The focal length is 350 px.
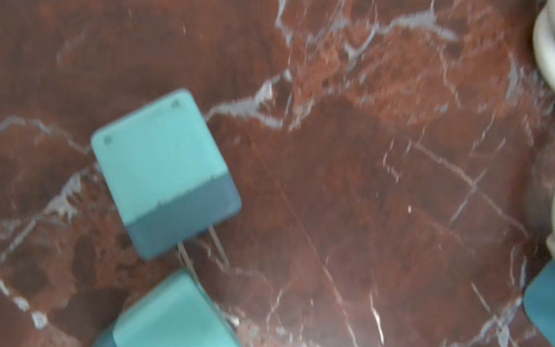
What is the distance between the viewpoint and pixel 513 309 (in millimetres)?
183

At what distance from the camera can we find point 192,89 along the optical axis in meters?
0.15

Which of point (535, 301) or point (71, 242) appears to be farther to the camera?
point (535, 301)

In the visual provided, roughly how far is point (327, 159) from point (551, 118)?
0.10 meters

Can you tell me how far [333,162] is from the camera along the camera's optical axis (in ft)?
0.54

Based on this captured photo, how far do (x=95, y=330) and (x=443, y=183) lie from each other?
0.16 m

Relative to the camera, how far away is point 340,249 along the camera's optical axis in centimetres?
16.3

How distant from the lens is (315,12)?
0.17m

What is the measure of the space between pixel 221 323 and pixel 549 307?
13.7 cm

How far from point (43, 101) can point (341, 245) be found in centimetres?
13.9

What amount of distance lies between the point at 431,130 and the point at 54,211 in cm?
16.7

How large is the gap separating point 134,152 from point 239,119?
51mm

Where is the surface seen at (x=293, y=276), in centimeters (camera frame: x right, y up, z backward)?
(0.5, -4.1, -15.7)

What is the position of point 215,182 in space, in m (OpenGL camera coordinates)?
(-0.023, -0.003, -0.124)

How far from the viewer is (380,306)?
16.7 cm

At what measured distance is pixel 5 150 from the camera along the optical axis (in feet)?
0.41

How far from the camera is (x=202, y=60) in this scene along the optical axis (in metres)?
0.15

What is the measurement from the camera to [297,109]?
0.16m

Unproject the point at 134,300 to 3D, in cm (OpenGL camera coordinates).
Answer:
(-5.9, -4.9, -13.9)

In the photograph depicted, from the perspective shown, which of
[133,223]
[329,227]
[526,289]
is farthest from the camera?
[526,289]

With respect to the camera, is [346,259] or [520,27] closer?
[346,259]

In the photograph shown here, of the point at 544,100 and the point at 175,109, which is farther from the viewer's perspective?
the point at 544,100

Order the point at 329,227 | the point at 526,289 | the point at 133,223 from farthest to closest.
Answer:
1. the point at 526,289
2. the point at 329,227
3. the point at 133,223
